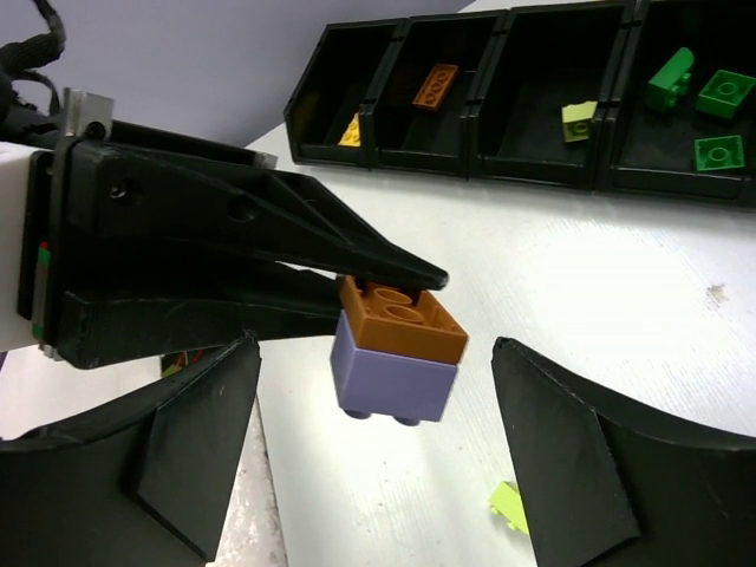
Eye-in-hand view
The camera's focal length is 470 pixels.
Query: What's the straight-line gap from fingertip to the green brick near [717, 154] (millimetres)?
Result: 403 mm
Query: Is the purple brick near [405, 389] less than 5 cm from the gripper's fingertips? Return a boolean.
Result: true
